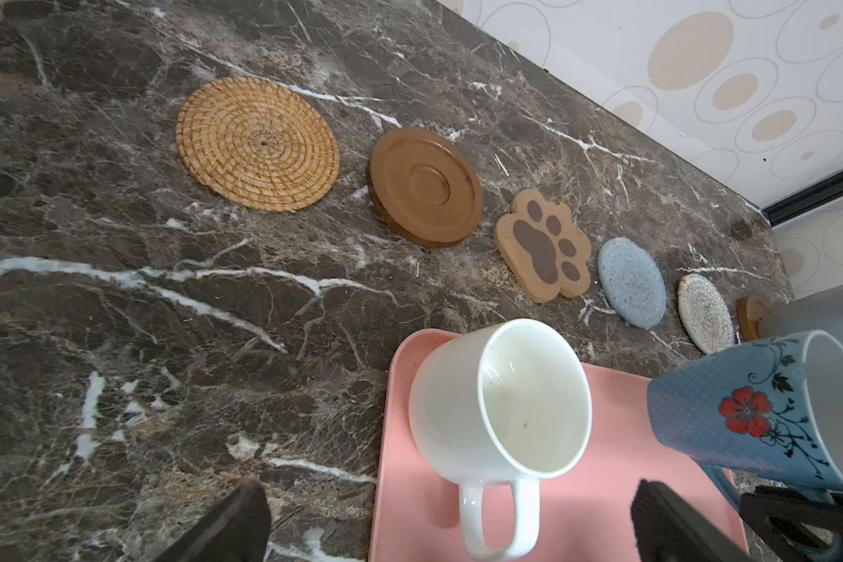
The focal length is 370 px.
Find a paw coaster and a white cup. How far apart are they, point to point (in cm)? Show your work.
Paw coaster: pixel (545, 248), depth ≈ 37.7 cm
White cup: pixel (501, 397), depth ≈ 29.3 cm
Gap across the image ≈ 13.2 cm
Depth gap = 37.7 - 29.3 = 8.4 cm
Straight-line distance = sqrt(gap across the image^2 + depth gap^2) = sqrt(13.2^2 + 8.4^2) = 15.6 cm
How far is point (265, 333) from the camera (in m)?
0.234
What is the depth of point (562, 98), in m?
0.503
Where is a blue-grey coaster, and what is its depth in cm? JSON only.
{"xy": [629, 276], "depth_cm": 42.8}
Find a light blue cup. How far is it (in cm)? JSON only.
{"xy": [761, 409], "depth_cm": 20.8}
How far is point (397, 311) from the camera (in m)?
0.282
